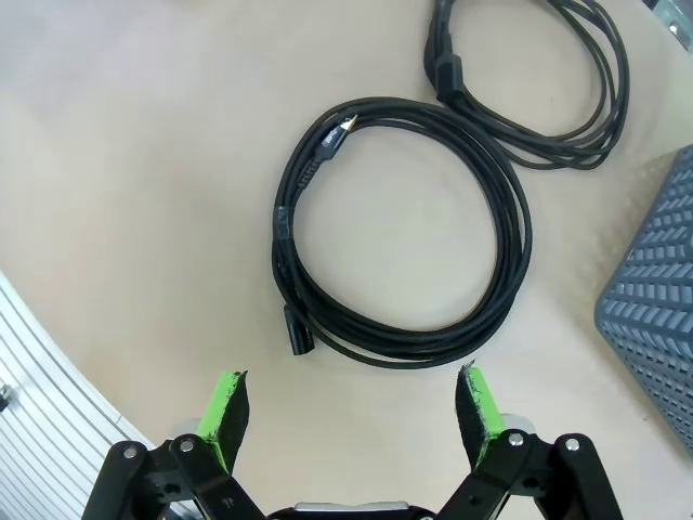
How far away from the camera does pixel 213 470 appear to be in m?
0.082

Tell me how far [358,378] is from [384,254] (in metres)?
0.083

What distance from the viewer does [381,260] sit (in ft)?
0.815

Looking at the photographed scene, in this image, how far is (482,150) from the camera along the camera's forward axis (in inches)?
9.23

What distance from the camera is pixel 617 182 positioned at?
0.246 meters

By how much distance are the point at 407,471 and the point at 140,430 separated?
202 millimetres

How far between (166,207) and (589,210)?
30.2 centimetres

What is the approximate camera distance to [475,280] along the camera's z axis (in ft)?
0.814

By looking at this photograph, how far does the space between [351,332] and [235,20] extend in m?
0.242

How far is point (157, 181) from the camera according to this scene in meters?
0.249

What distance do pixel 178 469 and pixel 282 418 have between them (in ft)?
0.576

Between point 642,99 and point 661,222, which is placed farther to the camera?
point 642,99

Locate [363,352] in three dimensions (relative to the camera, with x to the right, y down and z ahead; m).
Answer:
(0.011, 0.055, 0.249)

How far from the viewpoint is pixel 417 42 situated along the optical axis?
245 mm

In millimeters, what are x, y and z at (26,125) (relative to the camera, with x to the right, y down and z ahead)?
(-285, -127, 248)

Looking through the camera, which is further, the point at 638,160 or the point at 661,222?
the point at 638,160

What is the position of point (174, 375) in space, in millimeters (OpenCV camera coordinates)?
(-120, 76, 251)

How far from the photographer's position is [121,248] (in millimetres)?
250

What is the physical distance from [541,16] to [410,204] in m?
0.201

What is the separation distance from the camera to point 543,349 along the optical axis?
0.249 m
